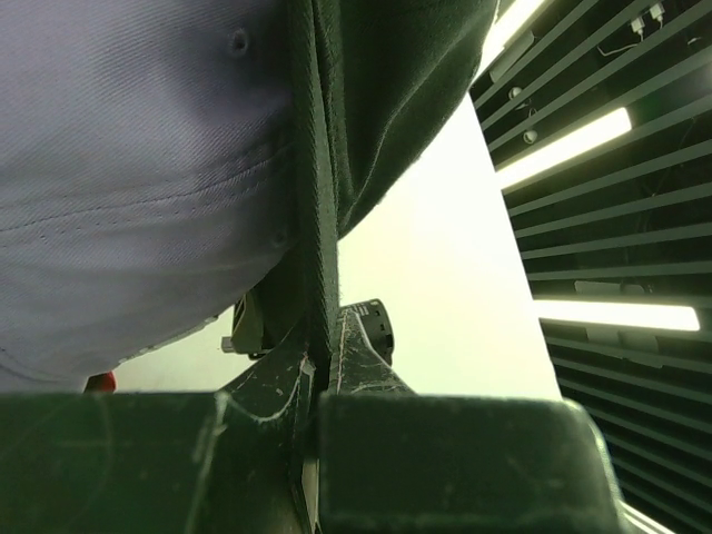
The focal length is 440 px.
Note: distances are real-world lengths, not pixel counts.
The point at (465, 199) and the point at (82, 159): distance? 84.7 cm.
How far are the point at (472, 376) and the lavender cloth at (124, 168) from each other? 85.0 cm.
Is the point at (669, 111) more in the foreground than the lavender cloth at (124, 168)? No.
